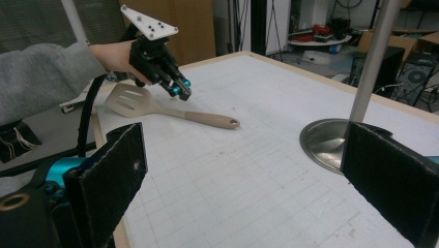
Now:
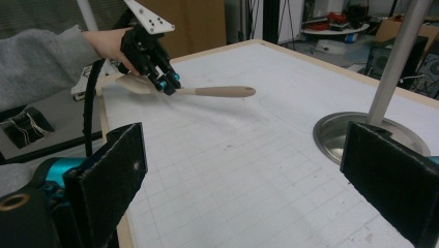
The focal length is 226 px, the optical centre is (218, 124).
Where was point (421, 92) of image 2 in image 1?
[402, 99]
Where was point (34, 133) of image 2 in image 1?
[20, 147]
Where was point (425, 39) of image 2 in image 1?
[402, 50]
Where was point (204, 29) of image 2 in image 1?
[194, 41]
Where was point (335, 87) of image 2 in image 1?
[320, 95]
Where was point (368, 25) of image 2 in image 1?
[350, 36]
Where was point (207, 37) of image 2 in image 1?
[197, 49]
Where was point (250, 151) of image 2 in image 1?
[241, 157]
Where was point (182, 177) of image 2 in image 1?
[177, 183]
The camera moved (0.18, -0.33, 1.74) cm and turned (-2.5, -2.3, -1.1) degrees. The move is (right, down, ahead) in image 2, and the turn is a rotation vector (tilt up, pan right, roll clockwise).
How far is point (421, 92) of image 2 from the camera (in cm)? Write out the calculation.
Match in image 1: (402, 99)
Lens distortion: small
With the camera's turn undone = (402, 99) rotated by (2.5, 2.3, 1.1) degrees = (419, 92)
Parallax in x = 419 − 421 = -2 px, too small to triangulate
Estimated depth ≈ 146.2 cm
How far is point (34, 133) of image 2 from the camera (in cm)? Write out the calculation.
Match in image 1: (20, 147)
Lens distortion: small
With the camera's turn undone = (20, 147) rotated by (2.5, 2.3, 1.1) degrees = (36, 133)
Parallax in x = 36 − 34 = 2 px, too small to triangulate
Estimated depth ≈ 156.8 cm
